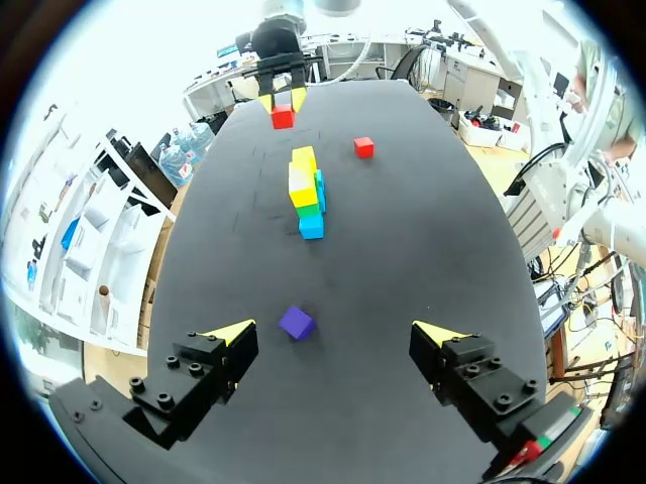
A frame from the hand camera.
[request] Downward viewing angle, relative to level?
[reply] 59 degrees
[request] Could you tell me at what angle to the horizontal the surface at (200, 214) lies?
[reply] 0 degrees
